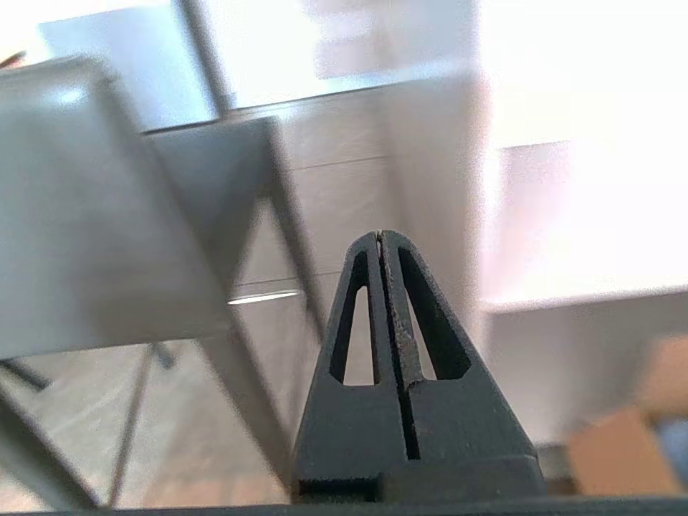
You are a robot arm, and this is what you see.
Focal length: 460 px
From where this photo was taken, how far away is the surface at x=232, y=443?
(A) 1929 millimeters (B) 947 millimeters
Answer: (B)
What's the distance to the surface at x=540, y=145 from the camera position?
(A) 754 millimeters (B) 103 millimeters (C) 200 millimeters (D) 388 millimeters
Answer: (D)
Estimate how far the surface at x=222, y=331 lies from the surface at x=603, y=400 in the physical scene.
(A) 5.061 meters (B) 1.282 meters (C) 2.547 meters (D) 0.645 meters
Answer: (D)
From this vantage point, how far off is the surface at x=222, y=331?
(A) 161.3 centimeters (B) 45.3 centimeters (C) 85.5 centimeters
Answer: (B)
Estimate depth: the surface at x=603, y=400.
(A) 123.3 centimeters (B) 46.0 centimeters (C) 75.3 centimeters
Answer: (C)
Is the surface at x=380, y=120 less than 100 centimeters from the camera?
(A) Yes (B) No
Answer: (B)
